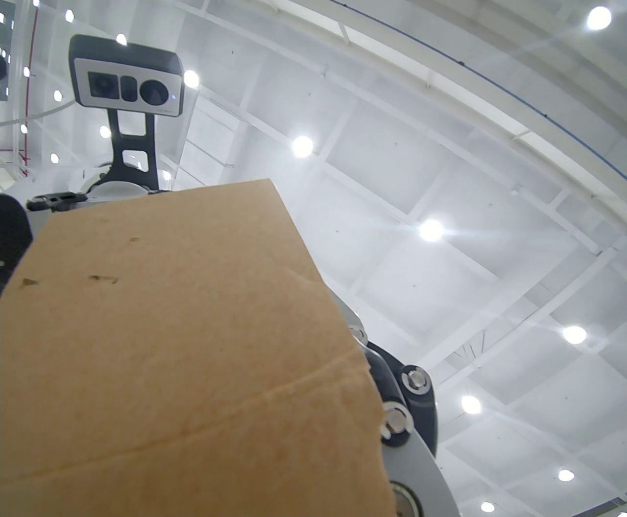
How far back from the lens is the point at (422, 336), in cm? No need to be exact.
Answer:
579 cm.
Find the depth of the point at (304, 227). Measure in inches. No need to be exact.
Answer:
245 in.
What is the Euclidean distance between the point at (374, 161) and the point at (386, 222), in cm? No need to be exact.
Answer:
140 cm.
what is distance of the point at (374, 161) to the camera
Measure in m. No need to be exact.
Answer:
5.22 m.
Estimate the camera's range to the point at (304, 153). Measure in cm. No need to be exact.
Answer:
573 cm.
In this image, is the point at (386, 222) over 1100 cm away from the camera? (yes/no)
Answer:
No.
